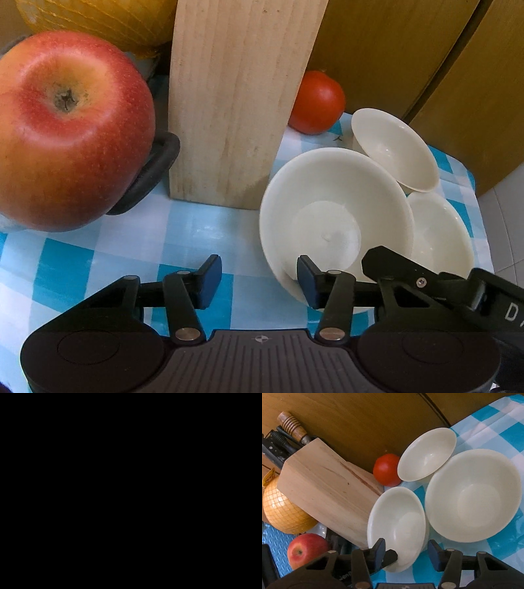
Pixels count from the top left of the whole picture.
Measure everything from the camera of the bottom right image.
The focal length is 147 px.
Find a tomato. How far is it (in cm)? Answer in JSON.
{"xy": [386, 469], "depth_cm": 27.5}
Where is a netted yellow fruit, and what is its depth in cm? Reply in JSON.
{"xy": [284, 513], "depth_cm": 21.4}
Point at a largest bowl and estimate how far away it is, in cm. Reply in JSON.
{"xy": [472, 496], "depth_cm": 18.4}
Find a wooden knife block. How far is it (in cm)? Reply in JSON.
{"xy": [329, 494], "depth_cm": 20.4}
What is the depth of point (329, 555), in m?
0.081
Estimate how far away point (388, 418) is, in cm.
25.3
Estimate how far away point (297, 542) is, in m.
0.192
